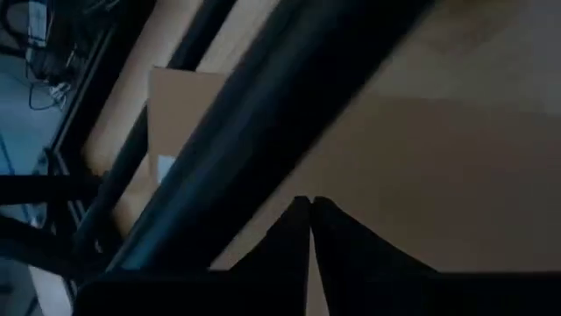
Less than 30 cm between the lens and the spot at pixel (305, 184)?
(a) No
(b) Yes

b

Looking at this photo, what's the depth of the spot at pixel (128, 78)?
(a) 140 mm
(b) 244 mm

b

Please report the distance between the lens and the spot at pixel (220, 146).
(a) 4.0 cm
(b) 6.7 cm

b

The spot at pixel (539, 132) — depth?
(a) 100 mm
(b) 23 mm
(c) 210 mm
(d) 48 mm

a

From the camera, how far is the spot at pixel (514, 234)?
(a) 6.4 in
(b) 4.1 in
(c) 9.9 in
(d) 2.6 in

b

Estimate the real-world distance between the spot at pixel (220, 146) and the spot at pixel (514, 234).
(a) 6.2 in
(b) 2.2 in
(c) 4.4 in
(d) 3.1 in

c

